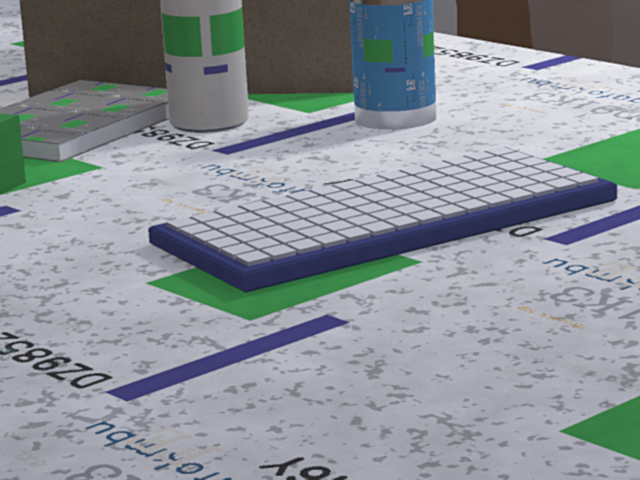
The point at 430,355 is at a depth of 1.14 m.
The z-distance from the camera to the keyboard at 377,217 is 1.34 m.
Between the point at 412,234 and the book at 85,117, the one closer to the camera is the point at 412,234.
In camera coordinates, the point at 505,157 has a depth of 1.46 m.
